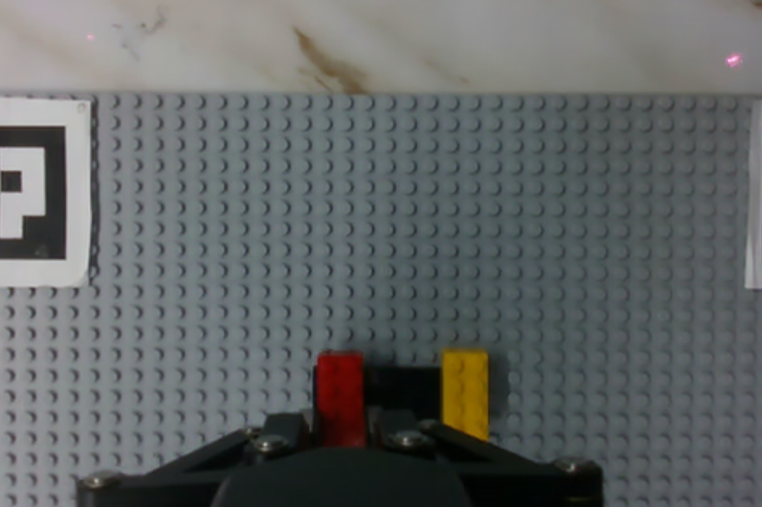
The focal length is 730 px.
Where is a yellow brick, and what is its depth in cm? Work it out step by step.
Pixel: (466, 393)
Opposite edges: (442, 394), (488, 394)
Span in pixels = 488 - 442 = 46 px
True span ~ 1.7 cm
Depth = focal length * true span / span in pixels = 730 * 1.7 / 46 = 27.0 cm
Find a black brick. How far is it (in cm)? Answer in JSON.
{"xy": [398, 382], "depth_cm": 27.1}
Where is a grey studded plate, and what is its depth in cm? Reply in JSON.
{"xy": [314, 214], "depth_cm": 27.6}
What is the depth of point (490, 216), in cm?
27.5
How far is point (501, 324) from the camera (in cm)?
27.5
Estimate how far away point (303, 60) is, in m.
0.28
